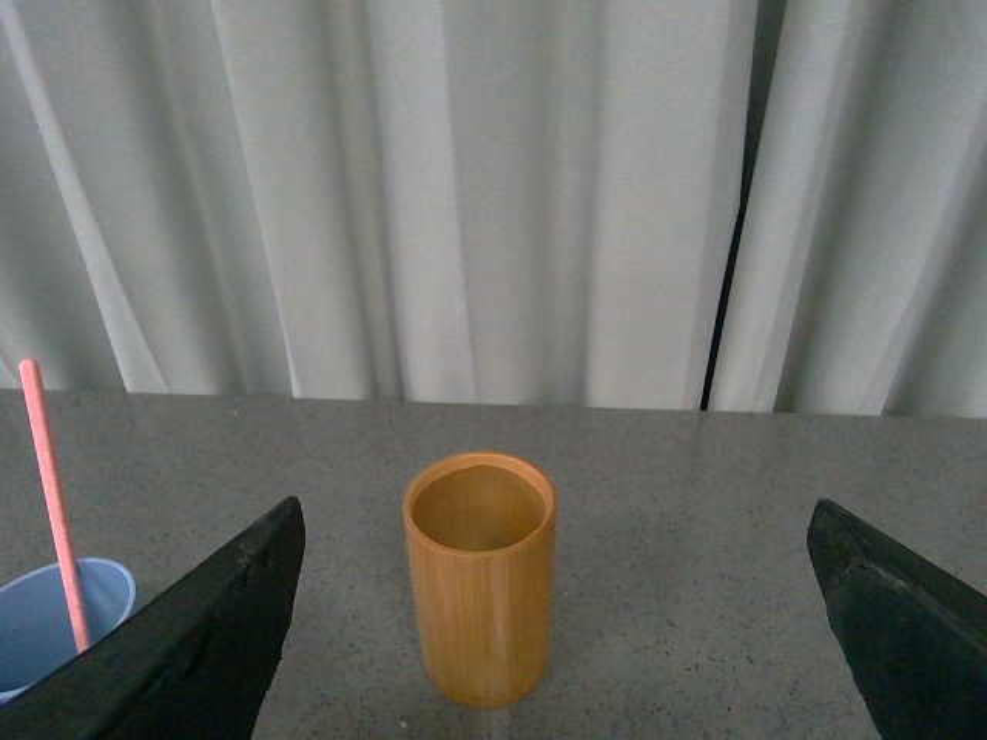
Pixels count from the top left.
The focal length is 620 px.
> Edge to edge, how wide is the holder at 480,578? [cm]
7.4
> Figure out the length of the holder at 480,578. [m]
0.149
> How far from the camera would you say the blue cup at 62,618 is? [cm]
32.8
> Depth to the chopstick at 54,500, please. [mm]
314
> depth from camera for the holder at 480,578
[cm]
29.8
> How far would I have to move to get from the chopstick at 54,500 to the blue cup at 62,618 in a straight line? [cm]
6.9
